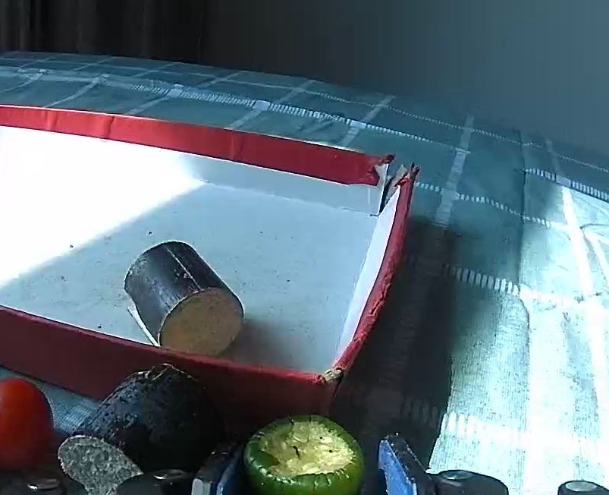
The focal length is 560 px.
Say which is nearer to the lens: point (80,142) or point (15,29).
(a) point (80,142)
(b) point (15,29)
(a)
I want to know how far point (288,43) is from the camera.
(a) 127 centimetres
(b) 287 centimetres
(c) 191 centimetres
(d) 84 centimetres
(a)
Depth estimate for point (433,40), please.
(a) 56 centimetres
(b) 108 centimetres
(c) 208 centimetres
(d) 400 centimetres
(b)
From where this photo was taken, how far away is point (178,361)?
(a) 16 centimetres
(b) 9 centimetres
(a)
Which one is more in the foreground, point (232,20) or point (26,130)?
(a) point (26,130)
(b) point (232,20)
(a)
